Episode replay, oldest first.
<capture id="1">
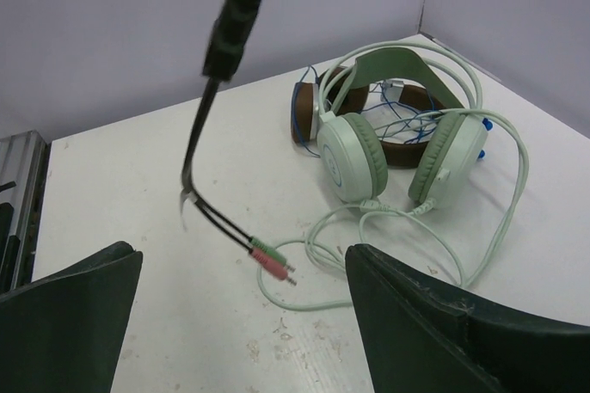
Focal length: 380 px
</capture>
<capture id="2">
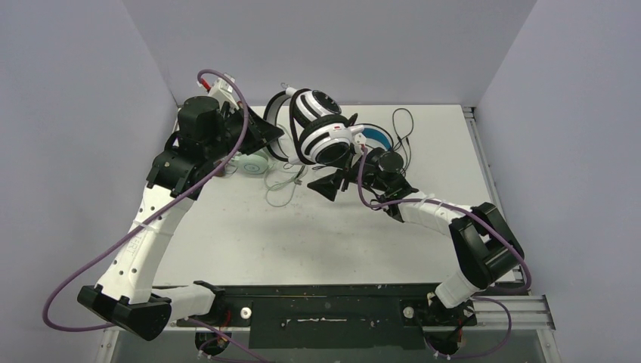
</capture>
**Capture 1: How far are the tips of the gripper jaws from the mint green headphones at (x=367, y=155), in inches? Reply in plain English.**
About 10.4 inches straight-line.

